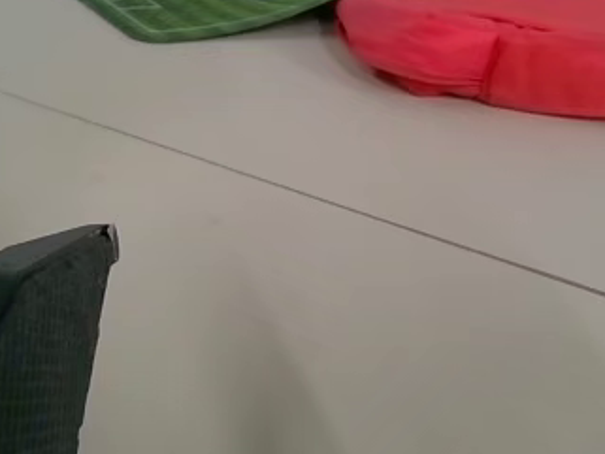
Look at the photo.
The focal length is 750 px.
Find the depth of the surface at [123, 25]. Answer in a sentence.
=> The camera's distance to the surface at [123, 25] comes out to 399 mm.
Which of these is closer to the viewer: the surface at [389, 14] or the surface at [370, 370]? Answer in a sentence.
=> Of the surface at [389, 14] and the surface at [370, 370], the shallower in depth is the surface at [370, 370].
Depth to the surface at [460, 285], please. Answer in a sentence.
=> The distance between the lens and the surface at [460, 285] is 236 mm.
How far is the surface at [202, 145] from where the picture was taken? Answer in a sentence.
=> The z-distance from the camera to the surface at [202, 145] is 295 mm.
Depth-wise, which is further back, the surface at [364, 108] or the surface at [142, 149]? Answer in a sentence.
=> Of the surface at [364, 108] and the surface at [142, 149], the one sitting further away is the surface at [364, 108].
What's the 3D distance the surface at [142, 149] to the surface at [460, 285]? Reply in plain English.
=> Straight-line distance, the surface at [142, 149] to the surface at [460, 285]: 130 mm.
